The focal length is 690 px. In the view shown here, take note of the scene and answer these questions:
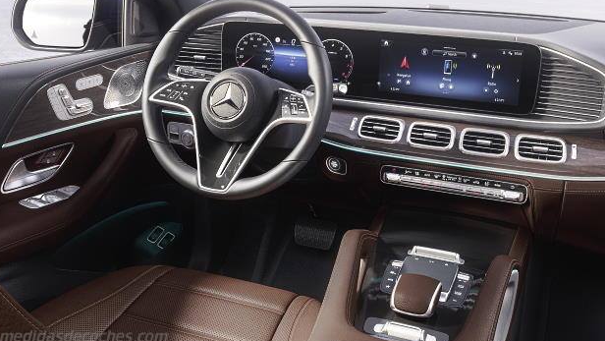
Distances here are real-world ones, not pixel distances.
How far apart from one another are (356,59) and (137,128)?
0.77 meters

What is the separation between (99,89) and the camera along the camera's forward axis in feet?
7.05

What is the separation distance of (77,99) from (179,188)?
0.61 m

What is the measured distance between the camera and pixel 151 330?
1654 mm

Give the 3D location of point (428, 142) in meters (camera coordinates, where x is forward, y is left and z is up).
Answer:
(1.97, -0.36, 0.08)

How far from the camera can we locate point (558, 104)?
72.9 inches

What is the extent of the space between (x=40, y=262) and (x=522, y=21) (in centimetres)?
164

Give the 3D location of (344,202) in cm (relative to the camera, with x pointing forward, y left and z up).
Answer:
(239, -15, -11)

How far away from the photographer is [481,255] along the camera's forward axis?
1.98m

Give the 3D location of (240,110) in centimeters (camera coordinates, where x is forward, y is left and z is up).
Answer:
(168, 15, 15)

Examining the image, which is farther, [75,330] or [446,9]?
[446,9]

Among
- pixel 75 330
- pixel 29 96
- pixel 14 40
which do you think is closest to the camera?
pixel 75 330

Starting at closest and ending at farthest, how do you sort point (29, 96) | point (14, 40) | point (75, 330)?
point (75, 330), point (29, 96), point (14, 40)

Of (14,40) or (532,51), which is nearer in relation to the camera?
(532,51)

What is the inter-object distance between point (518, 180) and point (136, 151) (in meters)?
1.24

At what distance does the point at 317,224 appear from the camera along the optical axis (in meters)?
2.58

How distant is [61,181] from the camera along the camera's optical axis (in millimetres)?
2079

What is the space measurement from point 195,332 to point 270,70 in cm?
86

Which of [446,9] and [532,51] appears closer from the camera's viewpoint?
[532,51]

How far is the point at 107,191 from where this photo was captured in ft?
7.31

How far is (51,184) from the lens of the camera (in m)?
2.05

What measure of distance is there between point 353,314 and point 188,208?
1080mm

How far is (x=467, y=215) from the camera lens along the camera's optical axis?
6.92 feet
